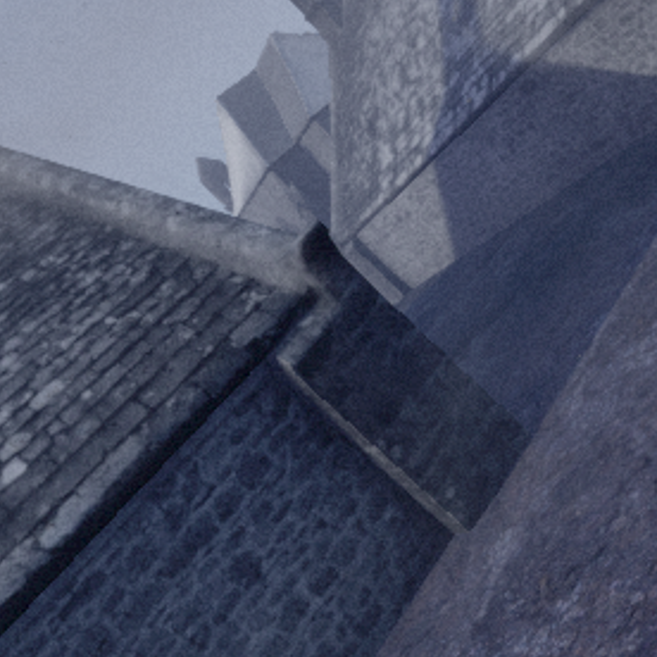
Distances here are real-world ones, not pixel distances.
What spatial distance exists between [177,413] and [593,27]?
10935 millimetres

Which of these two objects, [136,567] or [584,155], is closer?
[136,567]

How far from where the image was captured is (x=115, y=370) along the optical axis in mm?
8313

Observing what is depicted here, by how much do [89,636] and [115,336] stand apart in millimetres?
2857

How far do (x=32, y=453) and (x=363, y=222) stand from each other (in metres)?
18.2

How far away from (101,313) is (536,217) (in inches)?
459

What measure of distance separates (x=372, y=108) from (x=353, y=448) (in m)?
18.4

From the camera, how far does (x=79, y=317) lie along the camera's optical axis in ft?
29.7

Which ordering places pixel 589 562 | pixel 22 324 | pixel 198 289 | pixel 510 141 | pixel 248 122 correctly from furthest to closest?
pixel 248 122
pixel 510 141
pixel 22 324
pixel 198 289
pixel 589 562

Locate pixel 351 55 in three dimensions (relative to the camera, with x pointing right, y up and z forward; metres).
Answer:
(0.86, 9.76, 26.70)

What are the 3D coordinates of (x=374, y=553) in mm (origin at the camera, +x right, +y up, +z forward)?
(534, -2190, 7948)

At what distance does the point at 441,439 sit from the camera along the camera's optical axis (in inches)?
314

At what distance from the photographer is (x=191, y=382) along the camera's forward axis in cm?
781

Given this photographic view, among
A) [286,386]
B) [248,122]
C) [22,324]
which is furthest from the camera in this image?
[248,122]

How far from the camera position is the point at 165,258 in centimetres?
929

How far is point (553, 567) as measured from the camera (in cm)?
605

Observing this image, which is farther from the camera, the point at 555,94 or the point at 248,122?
the point at 248,122

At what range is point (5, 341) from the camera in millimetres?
9208

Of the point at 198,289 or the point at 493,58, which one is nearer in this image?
the point at 198,289

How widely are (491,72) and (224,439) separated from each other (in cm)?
1213

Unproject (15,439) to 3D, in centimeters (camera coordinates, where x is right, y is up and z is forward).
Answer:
(-280, -96, 815)

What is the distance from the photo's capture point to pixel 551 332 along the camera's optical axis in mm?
10382

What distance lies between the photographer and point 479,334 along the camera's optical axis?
45.1 ft
